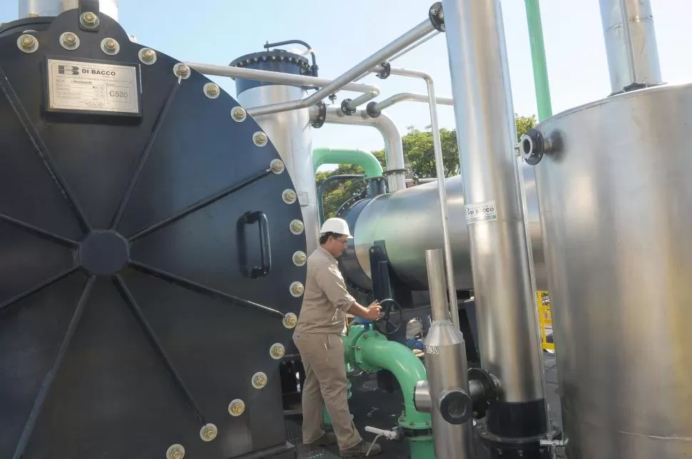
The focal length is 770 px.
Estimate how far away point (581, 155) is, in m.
4.106
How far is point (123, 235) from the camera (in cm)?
344.8
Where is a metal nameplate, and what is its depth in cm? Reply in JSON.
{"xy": [92, 87], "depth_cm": 343.3}
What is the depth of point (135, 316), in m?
3.452
